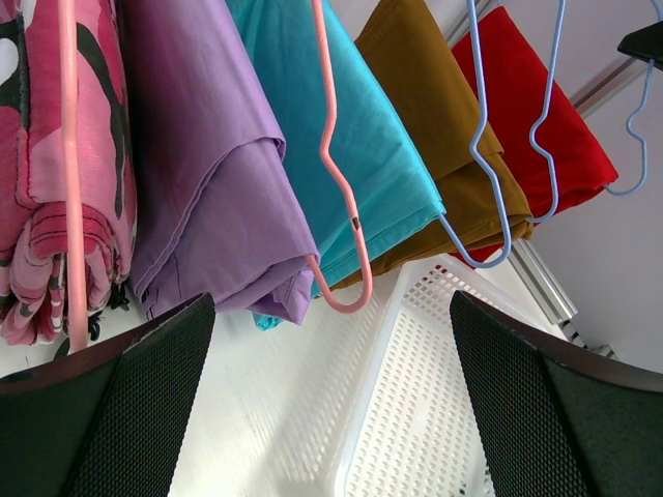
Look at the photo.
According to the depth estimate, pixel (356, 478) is 44.5 cm from the camera.
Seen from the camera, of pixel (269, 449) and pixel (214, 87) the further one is pixel (269, 449).
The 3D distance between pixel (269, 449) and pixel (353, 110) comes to 34.3 cm.
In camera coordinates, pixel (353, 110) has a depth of 29.7 cm.
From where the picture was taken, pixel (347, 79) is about 29.8 cm away.
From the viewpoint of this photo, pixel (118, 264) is 24.8 cm away.
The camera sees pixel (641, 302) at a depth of 75.4 cm.
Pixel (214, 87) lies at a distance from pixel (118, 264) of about 12.2 cm.
